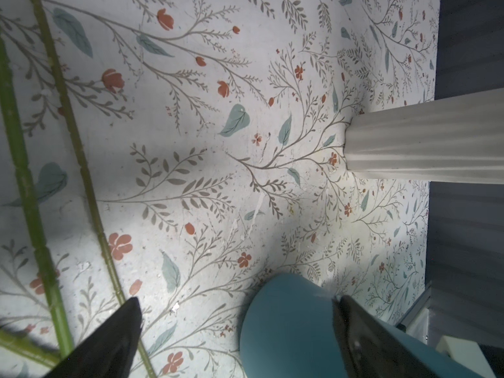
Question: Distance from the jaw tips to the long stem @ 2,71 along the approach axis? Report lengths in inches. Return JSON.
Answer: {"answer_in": 2}

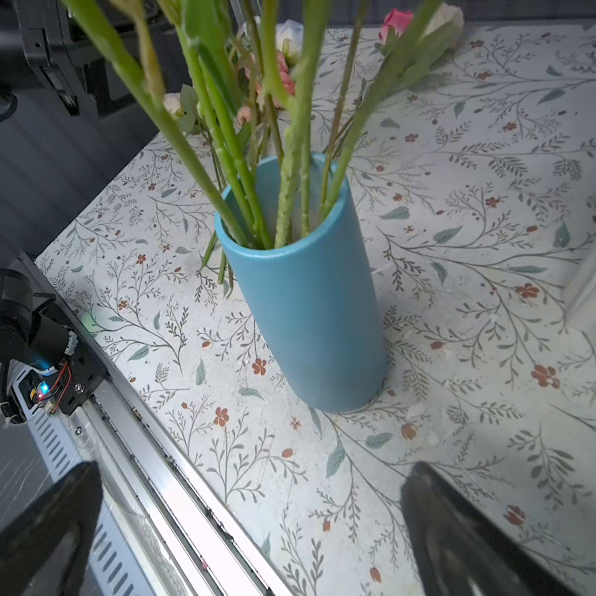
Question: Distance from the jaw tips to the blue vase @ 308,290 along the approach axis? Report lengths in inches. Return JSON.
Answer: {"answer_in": 4}

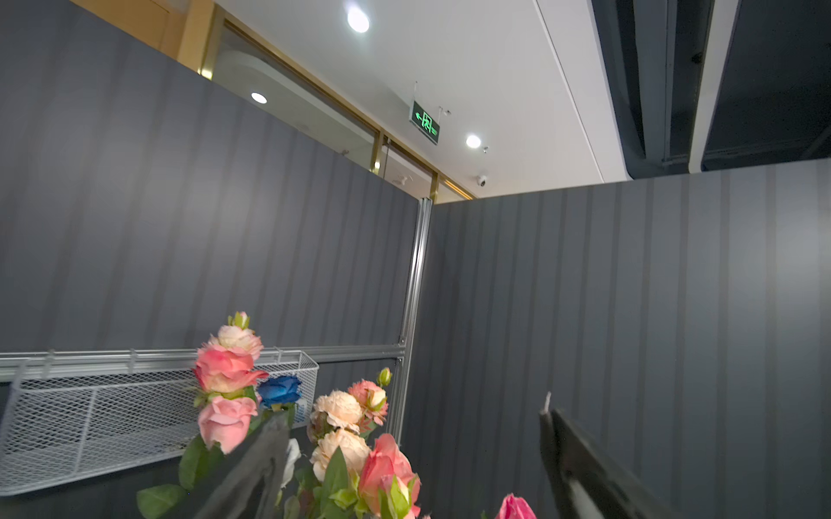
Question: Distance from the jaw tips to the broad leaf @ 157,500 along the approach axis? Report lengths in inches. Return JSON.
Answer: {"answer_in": 4}

